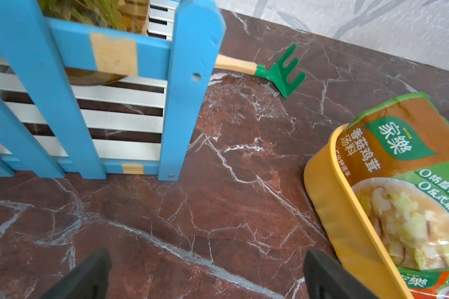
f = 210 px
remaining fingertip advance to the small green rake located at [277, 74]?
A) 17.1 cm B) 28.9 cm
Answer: B)
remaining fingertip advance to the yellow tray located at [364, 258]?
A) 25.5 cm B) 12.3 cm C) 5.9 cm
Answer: C)
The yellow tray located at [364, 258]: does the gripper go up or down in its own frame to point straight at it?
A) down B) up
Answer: A)
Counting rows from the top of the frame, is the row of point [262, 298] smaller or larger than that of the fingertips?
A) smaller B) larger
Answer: B)
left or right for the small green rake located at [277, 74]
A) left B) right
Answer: B)
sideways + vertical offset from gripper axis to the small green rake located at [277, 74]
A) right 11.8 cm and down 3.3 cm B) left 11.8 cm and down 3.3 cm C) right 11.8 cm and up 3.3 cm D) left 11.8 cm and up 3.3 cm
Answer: C)
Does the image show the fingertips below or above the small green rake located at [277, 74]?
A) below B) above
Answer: A)
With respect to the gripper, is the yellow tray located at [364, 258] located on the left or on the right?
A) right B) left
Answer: A)
